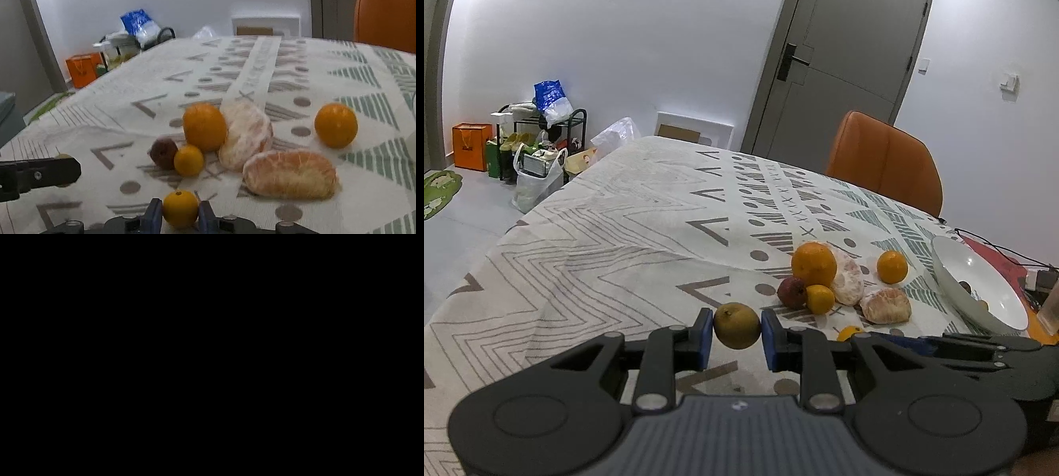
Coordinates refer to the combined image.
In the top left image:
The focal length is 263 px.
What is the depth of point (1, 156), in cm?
29.8
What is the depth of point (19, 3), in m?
1.984
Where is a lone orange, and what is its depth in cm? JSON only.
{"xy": [336, 125], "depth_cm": 18.8}
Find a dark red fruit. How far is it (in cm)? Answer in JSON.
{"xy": [163, 153], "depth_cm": 21.8}
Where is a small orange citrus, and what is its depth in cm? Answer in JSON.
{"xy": [180, 208], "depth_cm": 13.7}
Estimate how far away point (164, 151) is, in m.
0.217
